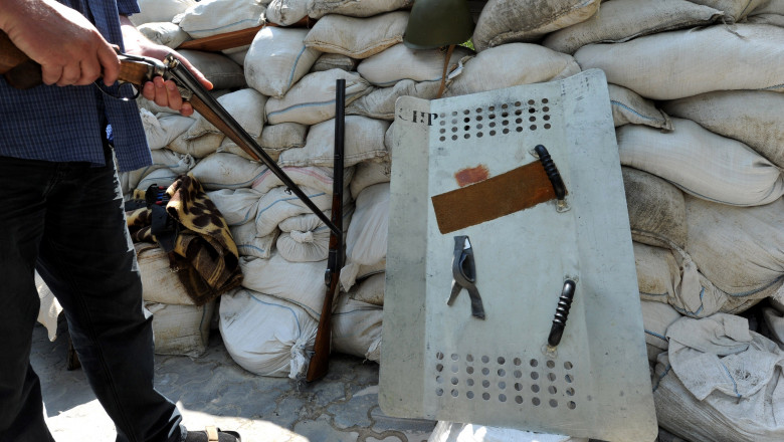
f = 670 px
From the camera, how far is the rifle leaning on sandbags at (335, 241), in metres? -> About 2.853m from the camera.
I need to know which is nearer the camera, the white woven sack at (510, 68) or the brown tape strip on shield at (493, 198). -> It looks like the brown tape strip on shield is nearer.
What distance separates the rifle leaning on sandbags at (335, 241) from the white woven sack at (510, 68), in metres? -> It's about 1.024m.
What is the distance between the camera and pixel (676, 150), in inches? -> Roughly 87.9in.
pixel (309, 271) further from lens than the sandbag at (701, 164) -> yes
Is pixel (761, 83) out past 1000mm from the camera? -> yes
